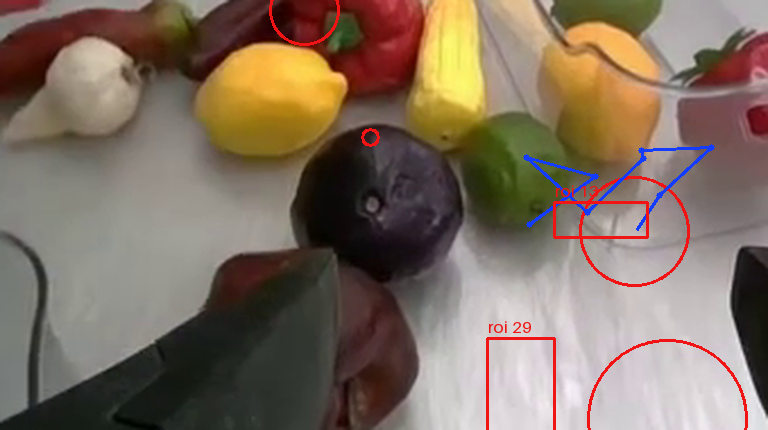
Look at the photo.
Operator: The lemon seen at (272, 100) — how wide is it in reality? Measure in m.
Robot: 0.069 m
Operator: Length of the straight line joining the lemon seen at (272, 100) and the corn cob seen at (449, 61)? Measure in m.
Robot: 0.087 m
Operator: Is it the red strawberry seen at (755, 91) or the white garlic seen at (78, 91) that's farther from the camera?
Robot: the white garlic
